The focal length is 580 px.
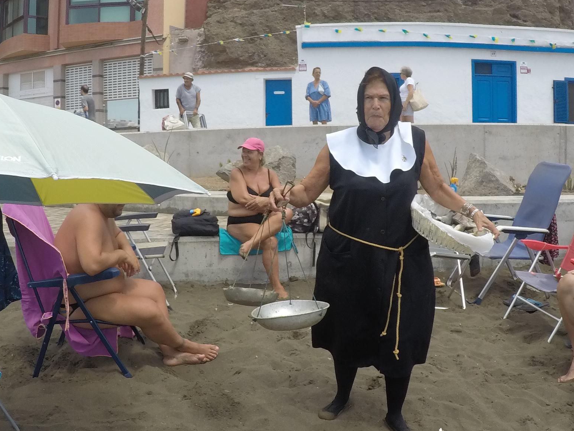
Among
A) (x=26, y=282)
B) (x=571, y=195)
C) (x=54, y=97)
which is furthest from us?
(x=54, y=97)

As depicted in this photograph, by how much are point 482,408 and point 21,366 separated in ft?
9.56

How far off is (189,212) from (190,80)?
29.6 feet

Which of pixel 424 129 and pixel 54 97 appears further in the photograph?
pixel 54 97

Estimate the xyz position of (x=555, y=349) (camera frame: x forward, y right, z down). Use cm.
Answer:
(424, 194, 97)

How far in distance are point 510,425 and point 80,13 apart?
81.8 feet

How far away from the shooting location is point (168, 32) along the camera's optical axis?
22.3 m

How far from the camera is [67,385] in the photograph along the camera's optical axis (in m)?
3.55

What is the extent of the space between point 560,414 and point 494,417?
1.28 ft

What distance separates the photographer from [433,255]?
17.7ft

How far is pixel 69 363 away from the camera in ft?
12.6

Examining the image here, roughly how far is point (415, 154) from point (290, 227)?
2.95m

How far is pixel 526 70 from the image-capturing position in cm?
2023

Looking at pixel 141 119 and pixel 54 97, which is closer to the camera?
pixel 141 119

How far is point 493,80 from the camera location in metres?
19.9

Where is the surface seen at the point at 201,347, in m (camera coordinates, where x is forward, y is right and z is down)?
(4.01, -0.59, 0.91)

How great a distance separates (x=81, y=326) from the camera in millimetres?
3672

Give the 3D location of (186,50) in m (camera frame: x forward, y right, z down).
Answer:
(22.48, -3.87, -6.35)

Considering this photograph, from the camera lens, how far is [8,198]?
3.24m

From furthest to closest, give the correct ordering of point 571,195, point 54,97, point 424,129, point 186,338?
point 54,97 → point 424,129 → point 571,195 → point 186,338

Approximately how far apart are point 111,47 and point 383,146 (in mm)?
22311

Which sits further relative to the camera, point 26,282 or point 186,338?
point 186,338

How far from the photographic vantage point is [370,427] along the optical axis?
3.11 m
